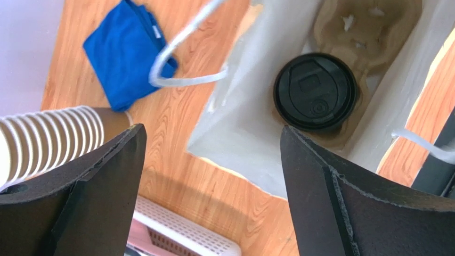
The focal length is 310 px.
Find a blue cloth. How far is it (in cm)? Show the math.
Pixel: (123, 45)
Endpoints: (109, 12), (148, 94)
Span in pixels = sqrt((148 - 109)**2 + (94 - 12)**2) = 91 px
True span ~ 17.0 cm
Distance = focal length * true span / span in pixels = 310 * 17.0 / 91 = 57.9 cm
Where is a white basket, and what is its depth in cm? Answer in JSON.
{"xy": [179, 236], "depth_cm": 43.7}
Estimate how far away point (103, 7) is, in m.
0.602
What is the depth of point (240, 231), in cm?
51.0
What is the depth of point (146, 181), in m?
0.587
